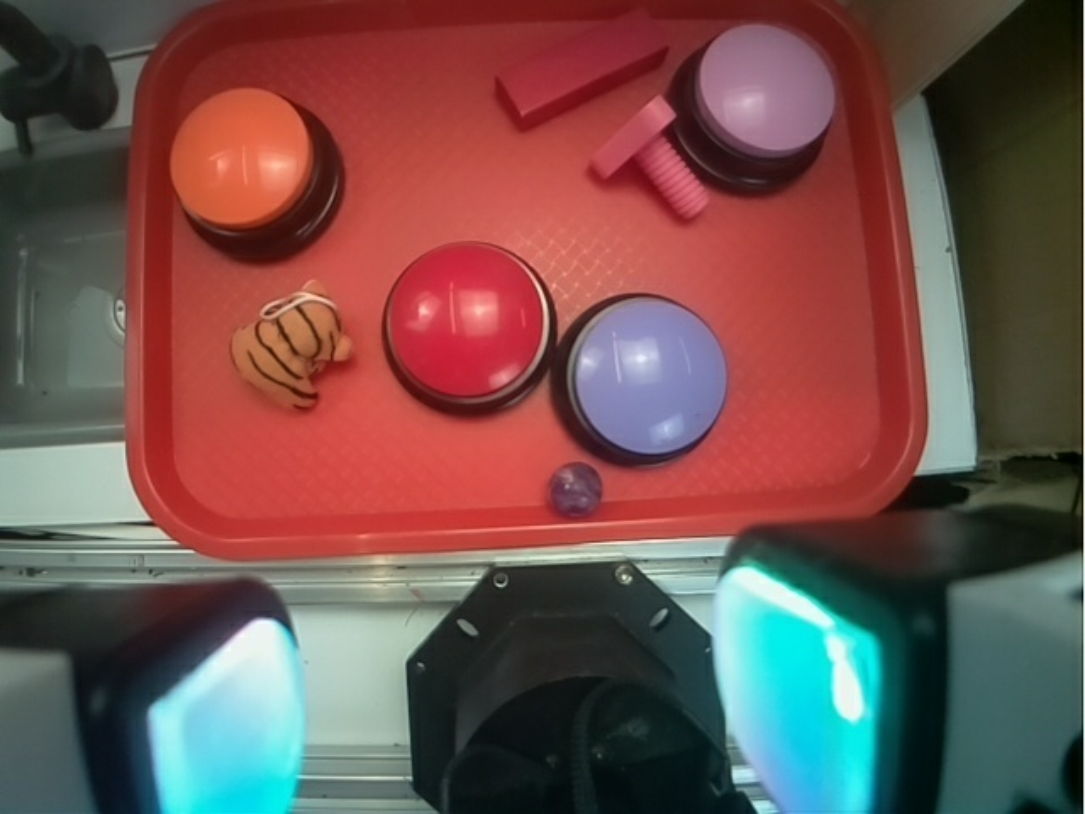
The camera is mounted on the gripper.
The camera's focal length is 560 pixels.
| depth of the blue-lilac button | 10.2 inches. |
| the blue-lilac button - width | 3.1 inches. |
